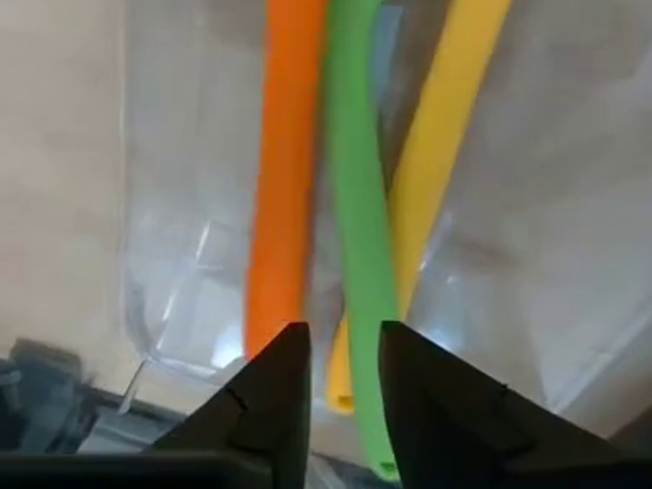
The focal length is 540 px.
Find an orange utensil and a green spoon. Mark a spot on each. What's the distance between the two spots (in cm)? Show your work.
Orange utensil: pixel (266, 281), depth ≈ 13.8 cm
Green spoon: pixel (363, 256), depth ≈ 13.1 cm
Gap across the image ≈ 2.5 cm
Depth gap = 13.8 − 13.1 = 0.7 cm
Total distance = √(gap across the image² + depth gap²) = √(2.5² + 0.7²) = 2.6 cm
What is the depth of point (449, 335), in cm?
16.5
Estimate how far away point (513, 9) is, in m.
0.101
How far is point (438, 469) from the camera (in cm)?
7.4
